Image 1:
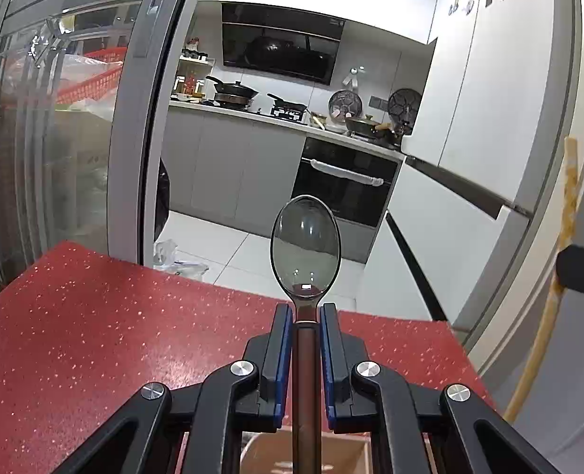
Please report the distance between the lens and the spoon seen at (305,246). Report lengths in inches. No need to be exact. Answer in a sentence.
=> Seen from the camera, the spoon seen at (305,246) lies at a depth of 5 in.
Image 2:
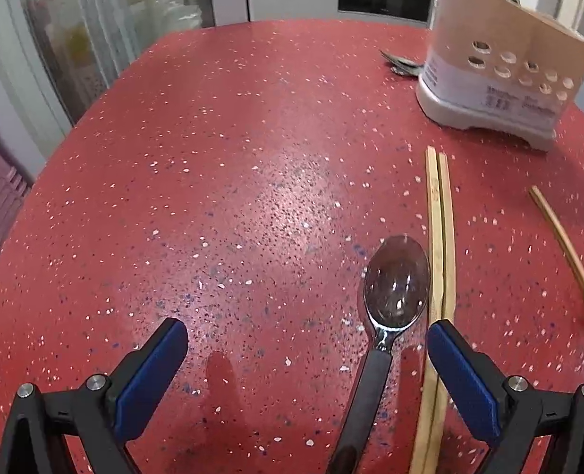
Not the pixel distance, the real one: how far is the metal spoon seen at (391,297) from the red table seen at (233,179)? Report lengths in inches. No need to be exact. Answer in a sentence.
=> A string stretched from the metal spoon seen at (391,297) to the red table seen at (233,179) would measure 5 in.
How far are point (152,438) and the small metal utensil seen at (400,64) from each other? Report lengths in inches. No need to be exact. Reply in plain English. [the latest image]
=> Straight-line distance, point (152,438) to the small metal utensil seen at (400,64): 15 in.
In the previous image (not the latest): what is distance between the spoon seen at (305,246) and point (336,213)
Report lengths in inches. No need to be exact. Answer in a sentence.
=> The distance separating the spoon seen at (305,246) and point (336,213) is roughly 69 in.
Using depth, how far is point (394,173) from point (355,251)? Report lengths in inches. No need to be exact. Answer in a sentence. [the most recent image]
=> A string stretched from point (394,173) to point (355,251) would measure 3 in.
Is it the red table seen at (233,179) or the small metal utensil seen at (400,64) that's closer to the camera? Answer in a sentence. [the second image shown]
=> Depth-wise, of the red table seen at (233,179) and the small metal utensil seen at (400,64), the nearer is the red table.
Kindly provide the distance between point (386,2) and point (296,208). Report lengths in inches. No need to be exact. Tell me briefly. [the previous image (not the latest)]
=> The 3D distance between point (386,2) and point (296,208) comes to 81 in.
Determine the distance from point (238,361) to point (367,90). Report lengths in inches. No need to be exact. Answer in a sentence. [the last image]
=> The direct distance between point (238,361) and point (367,90) works out to 10 in.
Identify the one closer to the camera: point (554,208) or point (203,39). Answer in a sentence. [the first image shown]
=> Looking at point (554,208) and point (203,39), what sits nearer the lens is point (554,208).
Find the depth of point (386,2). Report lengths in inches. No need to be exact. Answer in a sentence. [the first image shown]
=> From the look of it, point (386,2) is 54 in from the camera.
